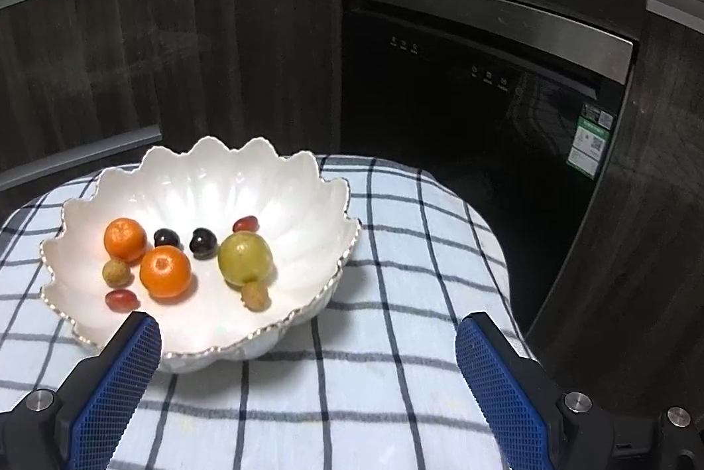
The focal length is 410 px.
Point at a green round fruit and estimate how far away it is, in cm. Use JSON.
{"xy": [244, 259], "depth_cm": 33.9}
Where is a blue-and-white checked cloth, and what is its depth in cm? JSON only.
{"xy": [336, 439], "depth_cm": 24.4}
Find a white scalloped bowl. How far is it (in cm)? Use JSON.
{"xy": [303, 200], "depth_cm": 41.3}
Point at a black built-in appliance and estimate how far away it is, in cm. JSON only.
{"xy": [469, 100], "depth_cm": 57.7}
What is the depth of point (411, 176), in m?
0.499
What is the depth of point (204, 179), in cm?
45.1
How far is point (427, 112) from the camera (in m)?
0.673
